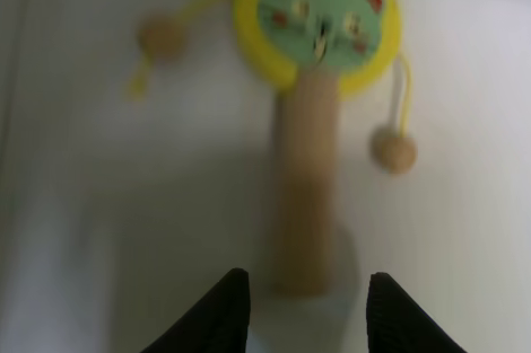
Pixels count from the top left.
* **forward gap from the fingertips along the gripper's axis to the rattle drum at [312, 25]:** 0.065 metres.
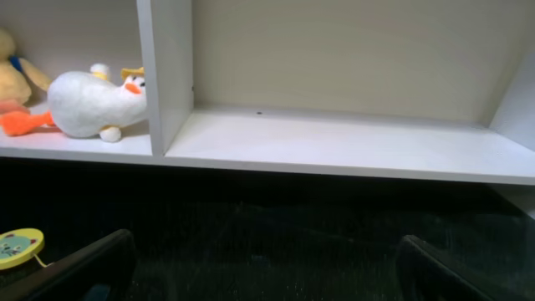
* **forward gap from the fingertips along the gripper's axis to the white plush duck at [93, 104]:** 0.225 metres.
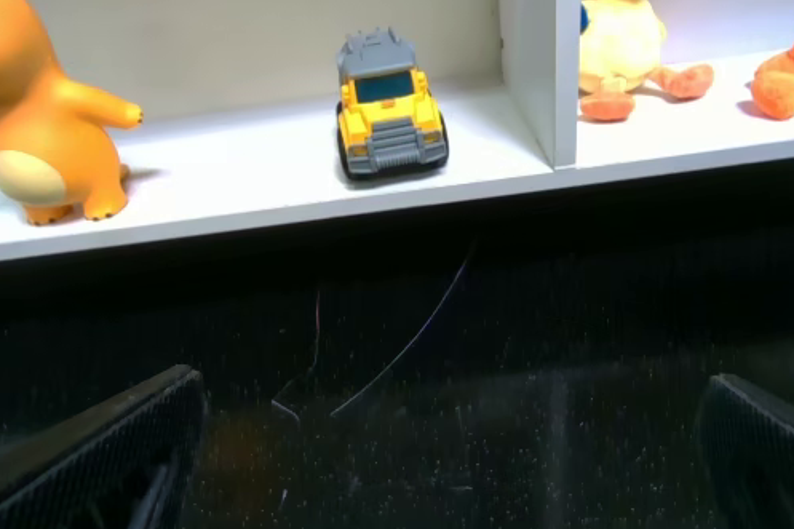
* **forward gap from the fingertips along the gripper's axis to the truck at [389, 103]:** 0.221 metres.
